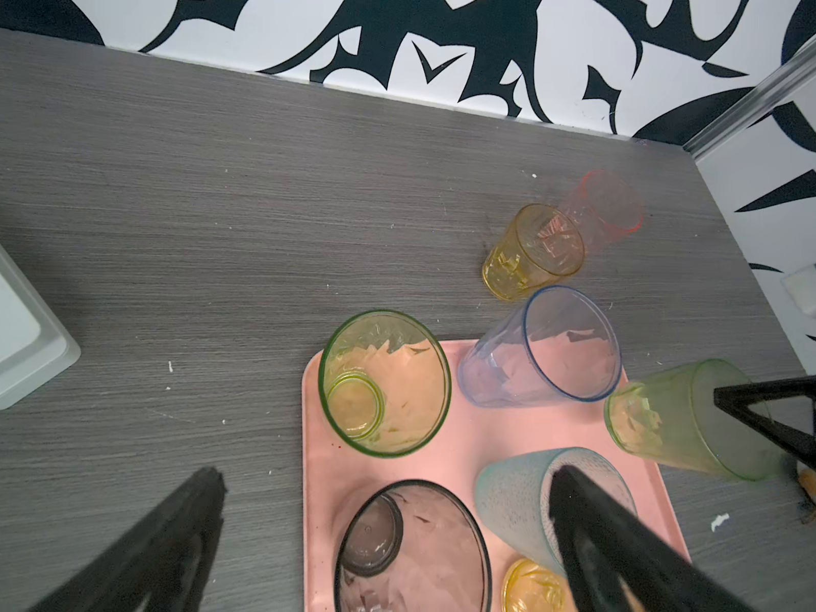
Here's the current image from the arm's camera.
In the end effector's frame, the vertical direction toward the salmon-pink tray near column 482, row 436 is down.
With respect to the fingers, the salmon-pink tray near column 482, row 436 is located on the right.
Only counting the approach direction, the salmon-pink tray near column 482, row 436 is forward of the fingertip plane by 19.1 cm.
